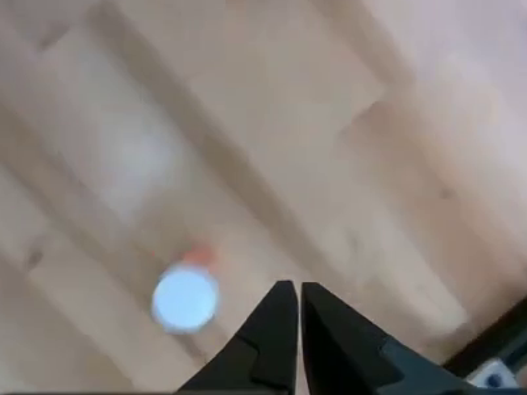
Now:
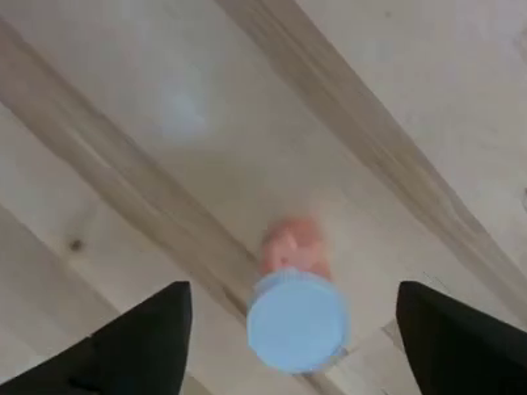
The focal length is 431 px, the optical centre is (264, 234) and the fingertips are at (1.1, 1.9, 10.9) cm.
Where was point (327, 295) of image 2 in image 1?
[210, 289]
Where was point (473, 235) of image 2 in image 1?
[317, 261]
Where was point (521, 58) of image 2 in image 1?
[346, 144]
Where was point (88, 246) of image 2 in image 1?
[45, 257]
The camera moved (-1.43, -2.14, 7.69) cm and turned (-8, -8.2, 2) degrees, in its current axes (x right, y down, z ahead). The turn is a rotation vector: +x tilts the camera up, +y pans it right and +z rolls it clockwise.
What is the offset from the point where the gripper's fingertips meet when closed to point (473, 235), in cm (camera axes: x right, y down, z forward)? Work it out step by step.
In image 1: (317, 261)
Lens distortion: small
Corrected for the turn = (317, 261) rotated by (8, 8.2, -2) degrees = (381, 198)
Disparity in x = 381 - 473 = -92 px
Pixels from centre = 381 - 264 = 117 px
Depth = (focal length · move right - pixels from centre · move ahead) / disparity = (431 · (-1.43) - 117 · 7.69) / (-92) = (-616.33 - 899.73) / (-92) = -1516.06 / (-92) = 16.5 cm
Right of the camera = (x - centre x) · depth / focal length = (473 - 264) · 16.5 / 431 = 8.0 cm
Down from the camera = (y - centre y) · depth / focal length = (235 - 234) · 16.5 / 431 = 0.0 cm
From the fingertips = (right, down, depth) - fingertips = (8.0, 0.0, 16.5) - (1.1, 1.9, 10.9) = (6.9, -1.9, 5.6) cm
Would the fingertips close on that exact spot? no
